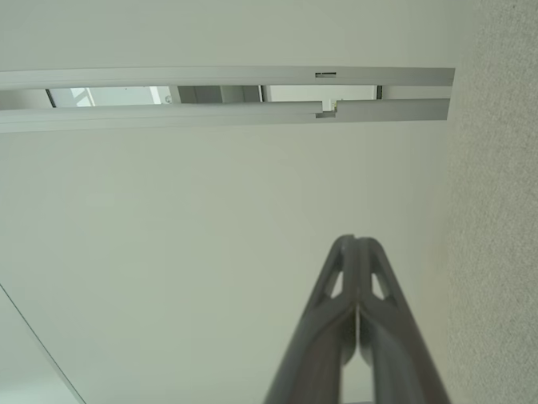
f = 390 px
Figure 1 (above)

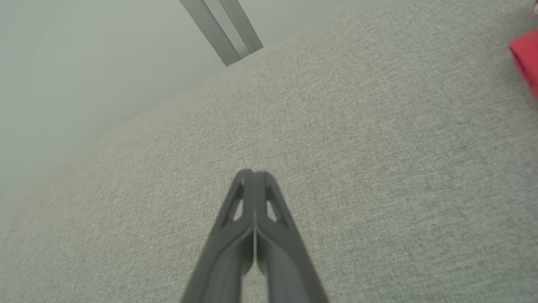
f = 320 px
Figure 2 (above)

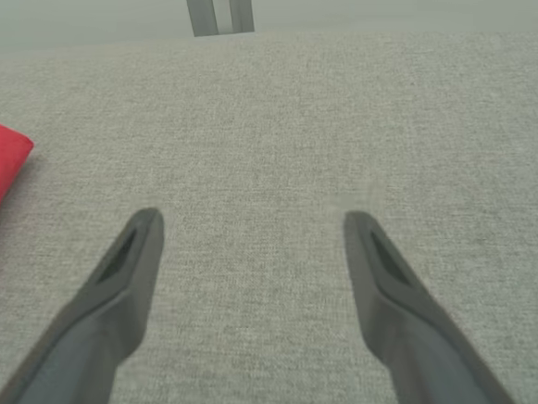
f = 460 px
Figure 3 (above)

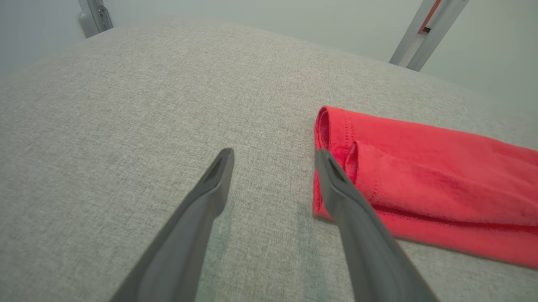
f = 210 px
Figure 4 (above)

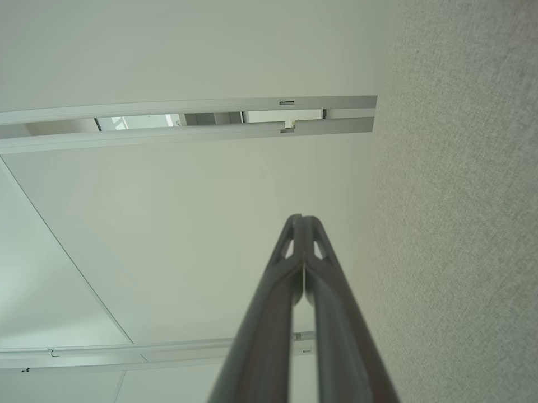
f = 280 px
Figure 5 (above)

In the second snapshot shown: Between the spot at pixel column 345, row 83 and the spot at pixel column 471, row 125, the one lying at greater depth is the spot at pixel column 345, row 83.
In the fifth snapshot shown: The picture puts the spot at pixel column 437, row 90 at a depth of twenty-one centimetres.
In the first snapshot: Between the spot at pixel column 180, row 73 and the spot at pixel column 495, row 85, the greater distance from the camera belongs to the spot at pixel column 180, row 73.
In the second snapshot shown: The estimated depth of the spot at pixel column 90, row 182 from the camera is thirty-five centimetres.
